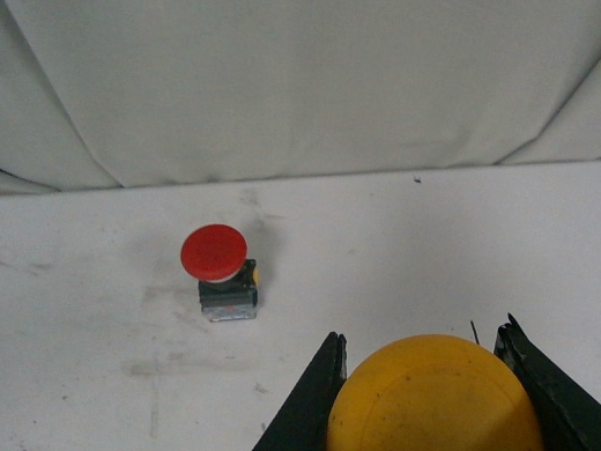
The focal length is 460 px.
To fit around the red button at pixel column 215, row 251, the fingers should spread 3.7 cm.
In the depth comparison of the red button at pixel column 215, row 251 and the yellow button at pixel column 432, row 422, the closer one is the yellow button.
